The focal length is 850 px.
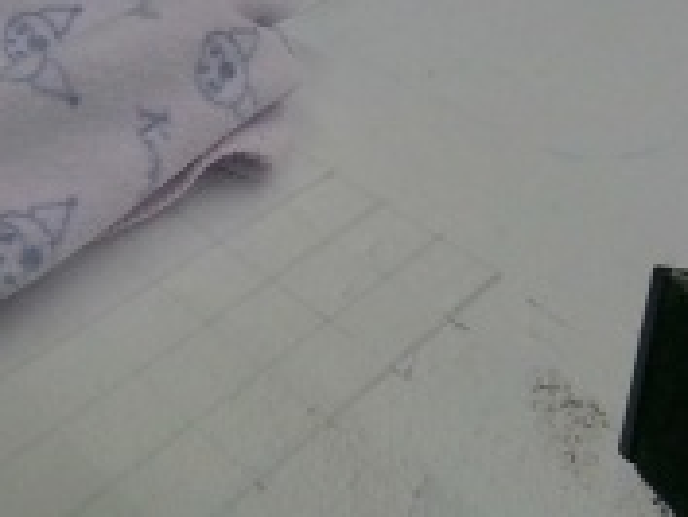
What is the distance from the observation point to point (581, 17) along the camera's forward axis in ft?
1.18

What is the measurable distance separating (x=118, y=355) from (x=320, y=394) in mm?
48

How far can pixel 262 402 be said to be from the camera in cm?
19.1

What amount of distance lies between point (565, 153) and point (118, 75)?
146 millimetres

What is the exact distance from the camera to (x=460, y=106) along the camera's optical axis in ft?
0.97

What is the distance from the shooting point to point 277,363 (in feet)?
0.66

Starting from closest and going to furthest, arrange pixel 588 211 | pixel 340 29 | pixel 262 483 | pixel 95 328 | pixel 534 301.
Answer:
1. pixel 262 483
2. pixel 95 328
3. pixel 534 301
4. pixel 588 211
5. pixel 340 29

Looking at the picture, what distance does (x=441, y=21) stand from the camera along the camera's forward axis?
339 mm

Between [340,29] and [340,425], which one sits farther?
[340,29]

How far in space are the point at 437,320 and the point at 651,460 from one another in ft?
0.39

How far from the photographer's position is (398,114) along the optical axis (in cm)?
28.7

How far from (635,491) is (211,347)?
9.6 centimetres

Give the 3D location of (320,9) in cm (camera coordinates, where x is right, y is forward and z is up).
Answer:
(-1.0, 33.2, 9.6)

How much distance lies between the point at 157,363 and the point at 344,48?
0.527ft

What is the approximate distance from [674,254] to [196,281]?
0.434 feet

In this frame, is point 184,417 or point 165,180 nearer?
point 184,417

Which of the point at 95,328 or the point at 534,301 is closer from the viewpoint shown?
the point at 95,328

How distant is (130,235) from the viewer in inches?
8.81

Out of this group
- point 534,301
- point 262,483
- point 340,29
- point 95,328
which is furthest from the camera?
point 340,29

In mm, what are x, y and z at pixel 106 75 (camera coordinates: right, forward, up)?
(-59, 206, 46)

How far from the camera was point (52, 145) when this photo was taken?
197 mm

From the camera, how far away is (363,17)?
0.33 meters

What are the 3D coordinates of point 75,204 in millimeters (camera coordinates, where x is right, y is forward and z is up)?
(-65, 198, 13)
